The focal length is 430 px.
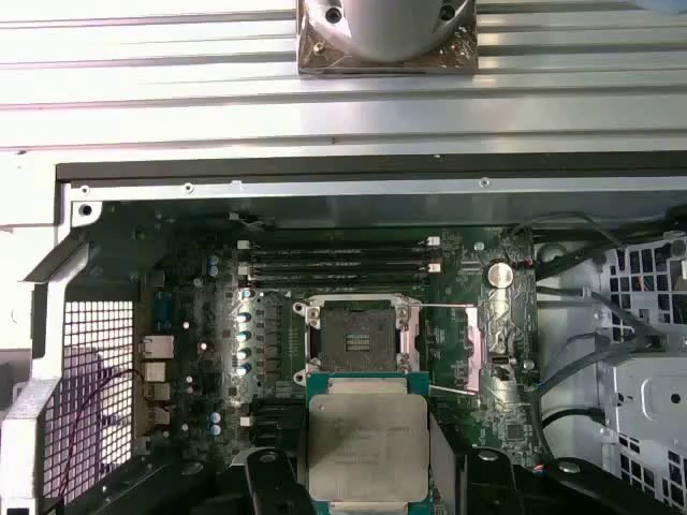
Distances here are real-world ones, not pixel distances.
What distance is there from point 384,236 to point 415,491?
0.710 feet

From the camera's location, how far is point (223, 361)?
1.112 feet

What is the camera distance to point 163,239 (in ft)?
0.975

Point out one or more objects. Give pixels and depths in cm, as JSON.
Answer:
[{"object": "cpu cover", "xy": [473, 359], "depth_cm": 33.5}]

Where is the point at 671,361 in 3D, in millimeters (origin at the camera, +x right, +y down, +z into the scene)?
(198, 59, 253)

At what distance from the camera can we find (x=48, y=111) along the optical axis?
372 millimetres

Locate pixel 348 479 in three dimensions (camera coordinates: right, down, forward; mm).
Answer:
(3, 79, 154)

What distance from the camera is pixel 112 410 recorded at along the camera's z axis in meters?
0.278

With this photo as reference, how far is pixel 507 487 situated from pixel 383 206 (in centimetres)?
20.0

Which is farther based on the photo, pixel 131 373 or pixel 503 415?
pixel 503 415

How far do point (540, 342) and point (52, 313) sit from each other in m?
0.340

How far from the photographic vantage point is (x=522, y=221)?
1.078ft

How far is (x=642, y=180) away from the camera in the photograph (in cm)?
19.4

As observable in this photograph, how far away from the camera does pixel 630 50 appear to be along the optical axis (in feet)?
1.222

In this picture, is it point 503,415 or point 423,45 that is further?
point 423,45

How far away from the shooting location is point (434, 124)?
1.224ft

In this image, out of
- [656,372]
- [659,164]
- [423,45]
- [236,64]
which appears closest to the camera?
[659,164]

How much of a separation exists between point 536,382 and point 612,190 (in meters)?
0.188
